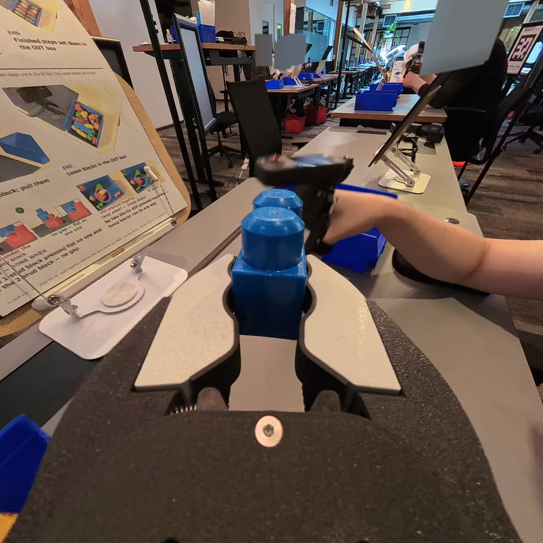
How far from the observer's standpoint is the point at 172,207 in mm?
398

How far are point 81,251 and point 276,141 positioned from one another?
1561 millimetres

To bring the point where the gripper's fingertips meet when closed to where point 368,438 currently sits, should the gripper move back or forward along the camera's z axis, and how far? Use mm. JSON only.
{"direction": "back", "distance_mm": 96}

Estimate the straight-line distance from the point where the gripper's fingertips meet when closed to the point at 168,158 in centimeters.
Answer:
36.4

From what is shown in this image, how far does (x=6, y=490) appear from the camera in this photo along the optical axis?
20.8cm

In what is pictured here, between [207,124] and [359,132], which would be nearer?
[207,124]

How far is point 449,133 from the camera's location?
174.3cm

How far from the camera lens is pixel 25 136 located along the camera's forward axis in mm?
253

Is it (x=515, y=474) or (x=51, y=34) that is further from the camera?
(x=51, y=34)

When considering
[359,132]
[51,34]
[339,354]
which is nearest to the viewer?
[339,354]

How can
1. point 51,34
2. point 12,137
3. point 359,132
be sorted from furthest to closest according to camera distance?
point 359,132 > point 51,34 > point 12,137

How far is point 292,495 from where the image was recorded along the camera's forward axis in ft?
0.13

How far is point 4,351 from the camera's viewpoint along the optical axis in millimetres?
365

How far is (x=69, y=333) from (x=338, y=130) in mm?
1862

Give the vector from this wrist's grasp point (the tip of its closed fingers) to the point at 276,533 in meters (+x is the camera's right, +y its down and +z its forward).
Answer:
(0.002, 0.051, -0.107)

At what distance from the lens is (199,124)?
0.84m

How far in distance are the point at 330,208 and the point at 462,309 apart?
33.6 cm

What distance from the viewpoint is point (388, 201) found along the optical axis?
12.87 inches

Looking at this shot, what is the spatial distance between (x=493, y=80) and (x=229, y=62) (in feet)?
6.74

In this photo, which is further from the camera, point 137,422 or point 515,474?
point 515,474

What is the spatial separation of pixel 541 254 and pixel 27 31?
73.7cm

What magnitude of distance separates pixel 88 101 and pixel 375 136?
1.60 meters

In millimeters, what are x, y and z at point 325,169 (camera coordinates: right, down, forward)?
(66, -124, 277)

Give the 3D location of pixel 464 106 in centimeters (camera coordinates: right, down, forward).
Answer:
(136.8, -117.0, 161.2)

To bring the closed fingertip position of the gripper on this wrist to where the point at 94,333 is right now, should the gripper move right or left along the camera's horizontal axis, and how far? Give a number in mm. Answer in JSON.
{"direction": "left", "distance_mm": 297}

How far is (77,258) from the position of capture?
0.948 ft

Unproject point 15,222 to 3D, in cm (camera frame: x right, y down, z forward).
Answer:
(-27.7, -5.3, 24.7)
